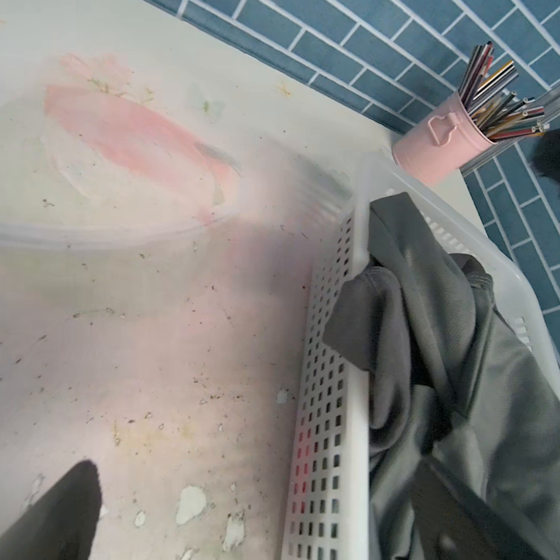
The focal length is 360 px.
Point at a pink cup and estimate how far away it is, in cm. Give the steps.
Pixel: (445, 141)
Edges: (421, 121), (457, 168)
Size in the image = sqrt((457 - 421)^2 + (168 - 121)^2) = 59 px
True size ≈ 8.6 cm
Depth = focal length * true size / size in the image = 360 * 8.6 / 59 = 52.5 cm
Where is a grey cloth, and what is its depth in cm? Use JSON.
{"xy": [496, 420], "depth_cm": 22.1}
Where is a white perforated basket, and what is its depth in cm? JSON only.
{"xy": [326, 509], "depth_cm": 19.8}
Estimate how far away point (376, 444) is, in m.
0.20
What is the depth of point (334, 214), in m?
0.45
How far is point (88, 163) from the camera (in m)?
0.29
